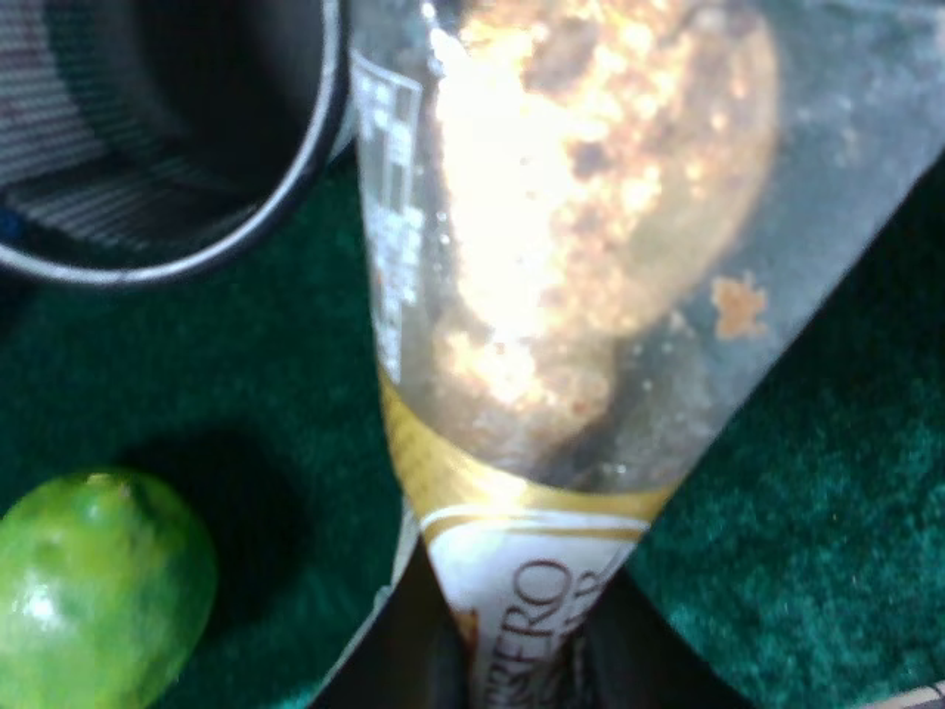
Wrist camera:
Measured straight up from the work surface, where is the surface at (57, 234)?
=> 8.4 centimeters.
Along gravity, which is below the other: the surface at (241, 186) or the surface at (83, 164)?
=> The surface at (241, 186).
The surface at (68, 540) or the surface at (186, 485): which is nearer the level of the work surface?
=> The surface at (186, 485).
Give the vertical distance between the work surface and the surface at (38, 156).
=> 6.2 centimeters.
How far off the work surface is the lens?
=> 24.5 centimeters.
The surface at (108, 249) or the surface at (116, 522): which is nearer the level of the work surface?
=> The surface at (116, 522).
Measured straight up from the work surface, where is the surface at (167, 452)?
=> 0.0 centimeters.
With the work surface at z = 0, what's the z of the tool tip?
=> 14.3 centimeters.
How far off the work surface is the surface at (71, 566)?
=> 5.2 centimeters.
